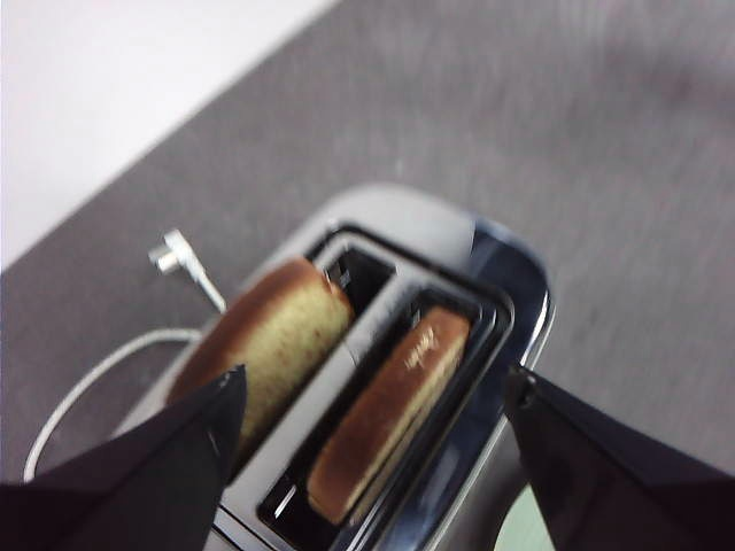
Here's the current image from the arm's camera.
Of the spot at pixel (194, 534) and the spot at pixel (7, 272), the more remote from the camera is the spot at pixel (7, 272).
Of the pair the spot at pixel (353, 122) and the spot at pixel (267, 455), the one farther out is the spot at pixel (353, 122).
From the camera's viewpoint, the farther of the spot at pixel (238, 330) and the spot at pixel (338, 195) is the spot at pixel (338, 195).
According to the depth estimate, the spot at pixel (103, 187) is 619 millimeters from the camera.
